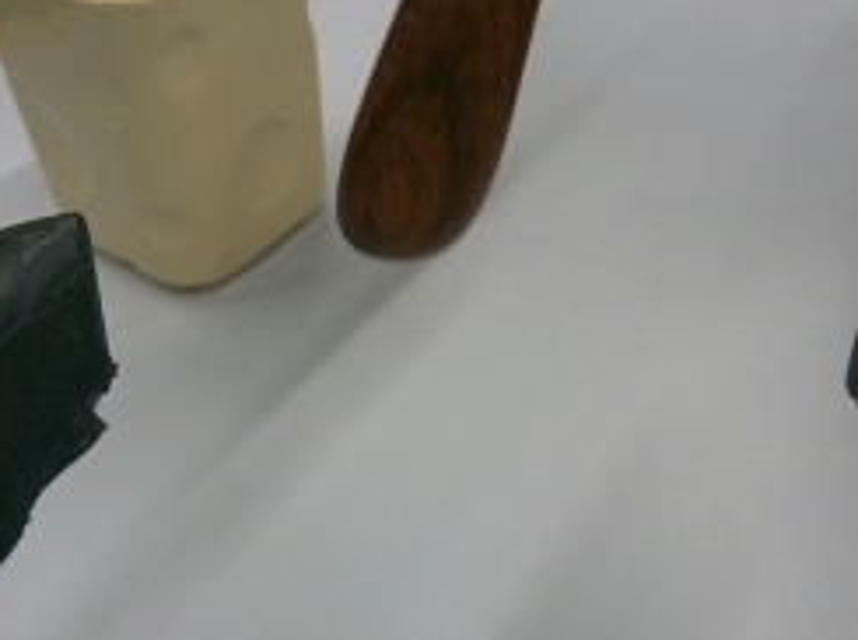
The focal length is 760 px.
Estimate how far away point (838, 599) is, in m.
0.189
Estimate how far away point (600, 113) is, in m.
0.371
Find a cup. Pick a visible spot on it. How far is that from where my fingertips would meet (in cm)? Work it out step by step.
Where the fingertips would meet: pixel (492, 316), depth ≈ 11.2 cm
Cup: pixel (138, 36), depth ≈ 20.3 cm
Forward = object depth − fingertip depth = 20.3 − 11.2 = 9.1 cm
Right of the fingertips ≈ -8.6 cm
Down from the fingertips ≈ -7.0 cm
Total distance = √(forward² + right² + down²) = √(9.1² + (-8.6)² + (-7.0)²) = 14.3 cm
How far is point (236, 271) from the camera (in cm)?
28.3
